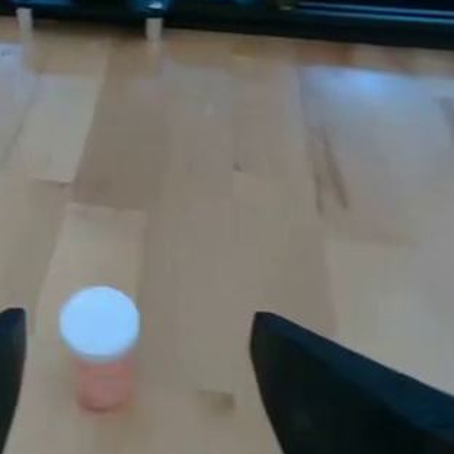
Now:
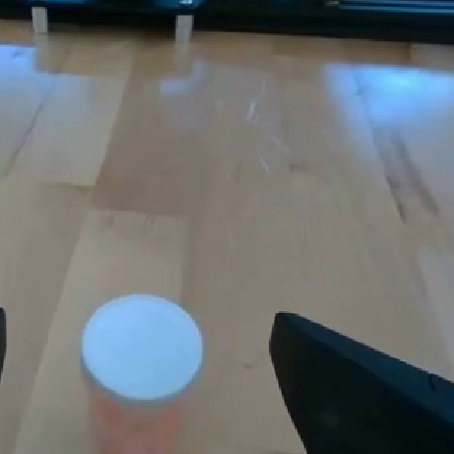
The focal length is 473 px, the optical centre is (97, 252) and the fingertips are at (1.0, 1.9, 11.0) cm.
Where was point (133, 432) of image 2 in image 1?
[97, 378]
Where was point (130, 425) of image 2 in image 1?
[95, 373]
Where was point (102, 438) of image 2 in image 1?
[77, 381]
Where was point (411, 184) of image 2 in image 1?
[330, 180]
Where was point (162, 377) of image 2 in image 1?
[113, 343]
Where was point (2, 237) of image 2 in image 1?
out of view
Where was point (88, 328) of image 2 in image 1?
[63, 312]
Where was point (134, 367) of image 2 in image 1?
[95, 337]
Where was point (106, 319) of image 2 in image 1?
[78, 302]
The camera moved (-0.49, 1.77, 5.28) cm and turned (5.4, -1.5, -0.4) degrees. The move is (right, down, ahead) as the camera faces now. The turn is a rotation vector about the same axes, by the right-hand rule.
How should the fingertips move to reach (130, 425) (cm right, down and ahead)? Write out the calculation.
Same point in image 1: (95, 373)
Lens distortion: small
With the camera's turn undone = (95, 373) rotated by (-5.4, 1.5, 0.4) degrees = (106, 422)
Shift in x = 106 - 130 = -24 px
Pixels from centre = 106 - 97 = 9 px
Depth = (focal length * move right - pixels from centre * move ahead) / shift = (473 * (-0.49) - 9 * 5.28) / (-24) = (-231.77 - 47.52) / (-24) = -279.29 / (-24) = 11.6 cm
Right of the camera = (x - centre x) * depth / focal length = (130 - 97) * 11.6 / 473 = 0.8 cm
Down from the camera = (y - centre y) * depth / focal length = (425 - 252) * 11.6 / 473 = 4.2 cm
Offset = (right, down, depth) - fingertips = (0.8, 4.2, 11.6) - (1.0, 1.9, 11.0) = (-0.2, 2.3, 0.6) cm
Between the fingers? no
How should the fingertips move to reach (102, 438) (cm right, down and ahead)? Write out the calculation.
Same point in image 1: (77, 381)
Lens distortion: small
With the camera's turn undone = (77, 381) rotated by (-5.4, 1.5, 0.4) degrees = (88, 430)
Shift in x = 88 - 102 = -14 px
Pixels from centre = 88 - 97 = -9 px
Depth = (focal length * move right - pixels from centre * move ahead) / shift = (473 * (-0.49) - (-9) * 5.28) / (-14) = (-231.77 - (-47.52)) / (-14) = -184.25 / (-14) = 13.2 cm
Right of the camera = (x - centre x) * depth / focal length = (102 - 97) * 13.2 / 473 = 0.1 cm
Down from the camera = (y - centre y) * depth / focal length = (438 - 252) * 13.2 / 473 = 5.2 cm
Offset = (right, down, depth) - fingertips = (0.1, 5.2, 13.2) - (1.0, 1.9, 11.0) = (-0.9, 3.3, 2.2) cm
Between the fingers? no
